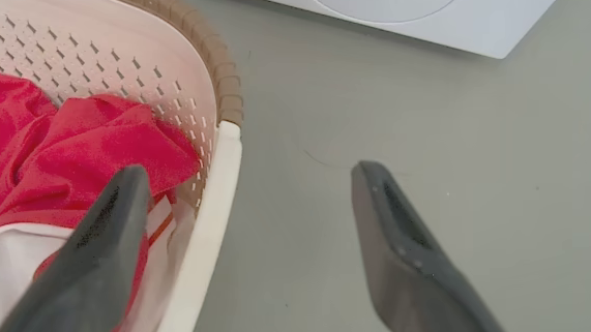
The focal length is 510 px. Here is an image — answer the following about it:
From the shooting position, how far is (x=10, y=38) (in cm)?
25.4

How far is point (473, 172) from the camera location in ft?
1.15

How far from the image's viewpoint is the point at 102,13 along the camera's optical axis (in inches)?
8.74

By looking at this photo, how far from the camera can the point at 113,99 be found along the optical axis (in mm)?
261

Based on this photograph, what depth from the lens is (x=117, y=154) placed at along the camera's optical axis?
0.23 metres

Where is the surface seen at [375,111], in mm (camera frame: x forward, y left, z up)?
(359, -55, 38)

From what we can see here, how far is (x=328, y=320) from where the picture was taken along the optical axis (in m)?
0.32

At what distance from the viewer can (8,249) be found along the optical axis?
206 mm

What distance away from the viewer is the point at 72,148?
0.732ft

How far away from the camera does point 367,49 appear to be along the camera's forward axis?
37.2cm

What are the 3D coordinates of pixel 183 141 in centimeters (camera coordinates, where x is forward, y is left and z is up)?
(25.8, 5.7, 1.2)

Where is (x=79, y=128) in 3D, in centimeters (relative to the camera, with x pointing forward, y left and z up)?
(25.1, 11.0, 1.8)
